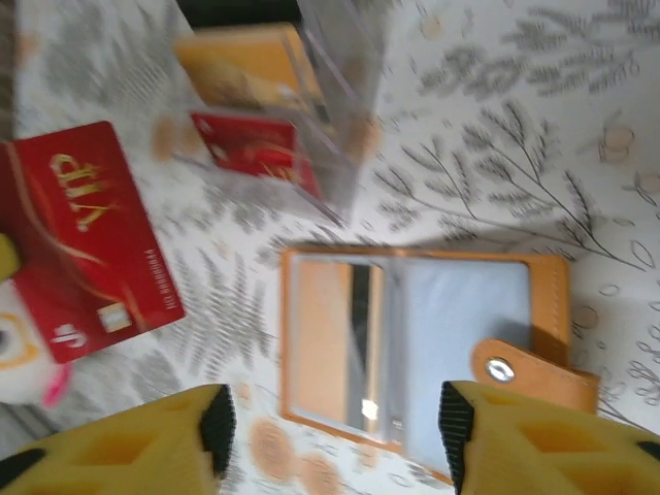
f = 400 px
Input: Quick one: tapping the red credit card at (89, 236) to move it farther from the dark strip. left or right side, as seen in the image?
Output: Right
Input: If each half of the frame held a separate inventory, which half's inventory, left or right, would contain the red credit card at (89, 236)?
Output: Left
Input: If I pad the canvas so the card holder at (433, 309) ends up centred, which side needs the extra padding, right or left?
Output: Right
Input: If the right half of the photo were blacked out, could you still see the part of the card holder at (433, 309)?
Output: No
